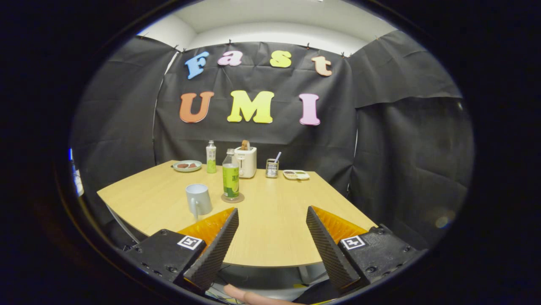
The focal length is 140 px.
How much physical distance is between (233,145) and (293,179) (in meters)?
0.53

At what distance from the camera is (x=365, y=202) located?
2.746 ft

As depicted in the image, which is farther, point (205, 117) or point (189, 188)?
point (205, 117)

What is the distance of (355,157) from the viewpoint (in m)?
1.03

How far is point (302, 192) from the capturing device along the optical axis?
60.9cm

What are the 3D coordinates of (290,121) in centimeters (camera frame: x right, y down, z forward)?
(12.7, -29.7, 101.4)

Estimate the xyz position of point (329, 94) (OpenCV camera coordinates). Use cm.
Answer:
(46.4, -58.8, 97.1)

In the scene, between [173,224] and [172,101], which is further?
[172,101]

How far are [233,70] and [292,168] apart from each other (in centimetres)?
107.8

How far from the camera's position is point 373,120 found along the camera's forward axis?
79.2 centimetres

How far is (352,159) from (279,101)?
82.0 centimetres

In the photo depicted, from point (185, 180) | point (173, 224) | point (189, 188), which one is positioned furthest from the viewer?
point (185, 180)

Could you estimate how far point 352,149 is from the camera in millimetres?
1032

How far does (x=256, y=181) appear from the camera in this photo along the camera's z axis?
29.05 inches

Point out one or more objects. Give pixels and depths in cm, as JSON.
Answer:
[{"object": "green-labelled bottle", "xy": [230, 177], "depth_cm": 47.7}, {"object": "cup", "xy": [198, 199], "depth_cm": 35.0}, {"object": "coaster", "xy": [232, 200], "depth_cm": 48.2}]

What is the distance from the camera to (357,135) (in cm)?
101.1

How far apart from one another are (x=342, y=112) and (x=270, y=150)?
2.359 feet

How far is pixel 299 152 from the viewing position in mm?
1049
